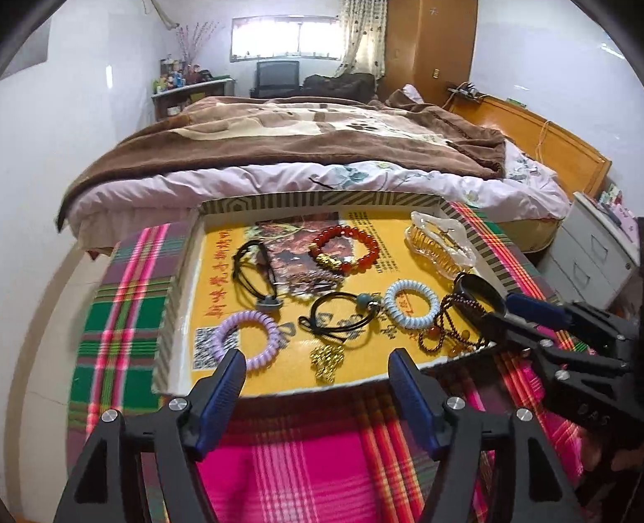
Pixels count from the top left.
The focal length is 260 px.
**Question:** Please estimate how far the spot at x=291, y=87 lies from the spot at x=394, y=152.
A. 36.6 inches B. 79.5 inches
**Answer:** B

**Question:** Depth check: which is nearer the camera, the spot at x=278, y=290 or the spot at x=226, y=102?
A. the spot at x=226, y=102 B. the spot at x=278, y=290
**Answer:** B

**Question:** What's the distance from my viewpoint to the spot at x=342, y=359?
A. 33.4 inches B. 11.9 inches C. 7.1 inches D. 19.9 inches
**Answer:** C

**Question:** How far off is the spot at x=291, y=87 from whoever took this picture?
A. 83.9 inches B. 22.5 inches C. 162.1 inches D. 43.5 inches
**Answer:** A

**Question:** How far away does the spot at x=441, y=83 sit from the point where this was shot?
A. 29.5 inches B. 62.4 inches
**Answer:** B

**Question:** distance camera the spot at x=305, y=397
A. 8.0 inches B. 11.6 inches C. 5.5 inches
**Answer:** C

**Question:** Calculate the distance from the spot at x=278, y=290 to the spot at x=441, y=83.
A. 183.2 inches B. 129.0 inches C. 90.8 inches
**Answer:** C

